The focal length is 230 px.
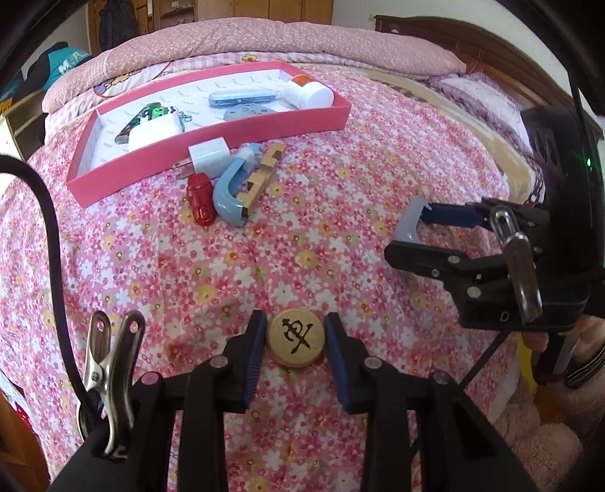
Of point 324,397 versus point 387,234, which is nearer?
point 324,397

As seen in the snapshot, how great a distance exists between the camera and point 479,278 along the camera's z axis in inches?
3.44

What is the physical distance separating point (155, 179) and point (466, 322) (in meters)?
0.231

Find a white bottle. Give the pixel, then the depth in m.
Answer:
(308,92), 0.196 m

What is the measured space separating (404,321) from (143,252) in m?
0.179

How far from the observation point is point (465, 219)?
0.151m

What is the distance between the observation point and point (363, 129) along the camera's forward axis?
0.777 feet

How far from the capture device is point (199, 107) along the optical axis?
0.215 meters

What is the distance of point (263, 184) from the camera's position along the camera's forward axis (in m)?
0.159

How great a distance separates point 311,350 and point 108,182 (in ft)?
0.633

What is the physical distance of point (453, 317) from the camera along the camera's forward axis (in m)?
0.137

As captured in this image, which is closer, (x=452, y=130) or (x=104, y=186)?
(x=104, y=186)

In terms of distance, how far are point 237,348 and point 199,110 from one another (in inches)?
10.02

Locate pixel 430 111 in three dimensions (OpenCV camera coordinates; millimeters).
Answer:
(240, -256, 290)

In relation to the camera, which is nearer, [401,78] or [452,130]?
[452,130]

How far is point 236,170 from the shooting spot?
0.151 m

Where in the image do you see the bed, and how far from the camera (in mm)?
[340, 211], 168 mm

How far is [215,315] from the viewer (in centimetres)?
12.1

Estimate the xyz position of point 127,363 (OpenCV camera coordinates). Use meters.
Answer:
(-0.056, 0.036, 0.058)
